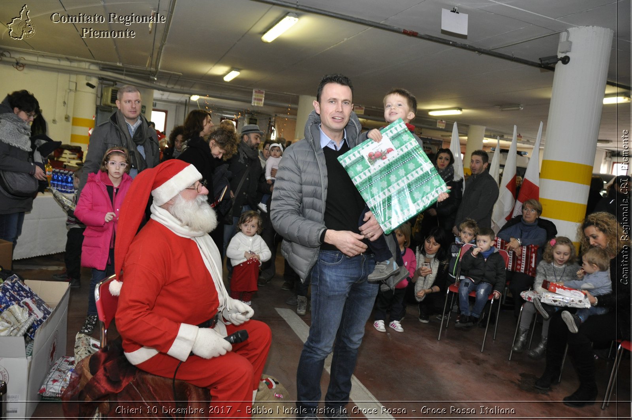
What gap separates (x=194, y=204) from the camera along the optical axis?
2.18 m

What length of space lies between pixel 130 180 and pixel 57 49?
9994mm

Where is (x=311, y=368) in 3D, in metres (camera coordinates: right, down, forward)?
(-0.02, 0.86, 2.42)

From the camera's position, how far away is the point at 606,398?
3.59 metres

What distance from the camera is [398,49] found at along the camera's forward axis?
7.91m

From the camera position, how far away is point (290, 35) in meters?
7.76

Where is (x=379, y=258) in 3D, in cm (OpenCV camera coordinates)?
(35, 27, 246)

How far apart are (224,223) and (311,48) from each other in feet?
16.4

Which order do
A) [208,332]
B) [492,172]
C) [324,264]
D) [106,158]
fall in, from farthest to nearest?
[492,172], [106,158], [324,264], [208,332]

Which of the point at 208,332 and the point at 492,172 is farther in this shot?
the point at 492,172

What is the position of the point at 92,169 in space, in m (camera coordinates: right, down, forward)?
(-1.83, -0.33, 3.63)

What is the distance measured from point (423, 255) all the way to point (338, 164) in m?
3.23

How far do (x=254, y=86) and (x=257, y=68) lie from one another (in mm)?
2890

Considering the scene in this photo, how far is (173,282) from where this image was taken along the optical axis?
2.02 metres

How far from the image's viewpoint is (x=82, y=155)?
9.74m

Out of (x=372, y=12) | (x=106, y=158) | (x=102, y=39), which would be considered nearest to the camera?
(x=106, y=158)

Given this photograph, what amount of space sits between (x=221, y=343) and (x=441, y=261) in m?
3.83

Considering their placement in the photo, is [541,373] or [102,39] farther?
[102,39]

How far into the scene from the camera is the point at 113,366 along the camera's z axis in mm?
1938

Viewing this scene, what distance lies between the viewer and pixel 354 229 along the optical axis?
7.98 feet

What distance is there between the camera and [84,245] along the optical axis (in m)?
3.51

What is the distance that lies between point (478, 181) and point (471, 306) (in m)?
1.71

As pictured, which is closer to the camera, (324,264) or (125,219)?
(125,219)
